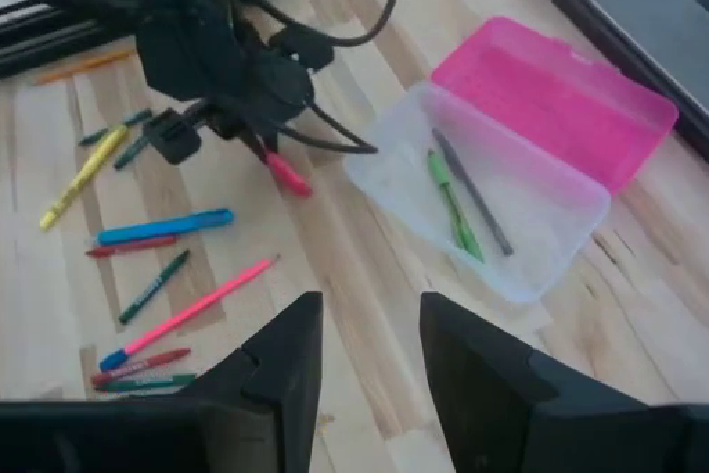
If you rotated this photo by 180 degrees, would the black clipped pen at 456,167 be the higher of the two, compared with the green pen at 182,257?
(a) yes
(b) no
b
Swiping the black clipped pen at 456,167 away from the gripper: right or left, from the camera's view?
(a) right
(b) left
a
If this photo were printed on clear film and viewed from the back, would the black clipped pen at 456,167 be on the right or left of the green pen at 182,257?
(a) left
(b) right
a
